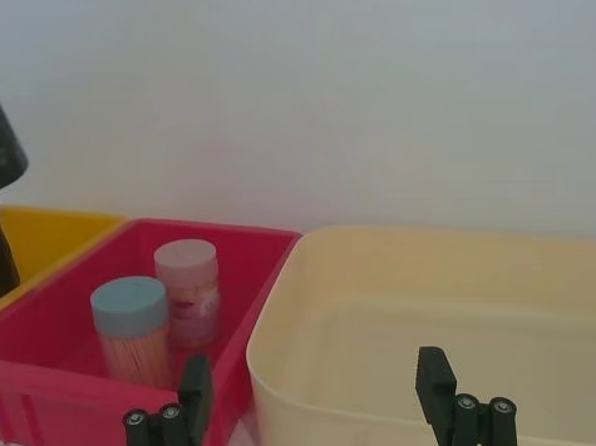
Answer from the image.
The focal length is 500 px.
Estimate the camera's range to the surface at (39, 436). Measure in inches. Around 11.7 inches
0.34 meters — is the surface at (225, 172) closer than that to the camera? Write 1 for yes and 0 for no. 0
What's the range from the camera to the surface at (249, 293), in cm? Around 46.5 centimeters
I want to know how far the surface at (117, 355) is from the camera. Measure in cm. Around 32.1 centimeters
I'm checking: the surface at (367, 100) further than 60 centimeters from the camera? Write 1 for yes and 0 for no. 0
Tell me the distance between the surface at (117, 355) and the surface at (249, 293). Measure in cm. Around 16.3 centimeters
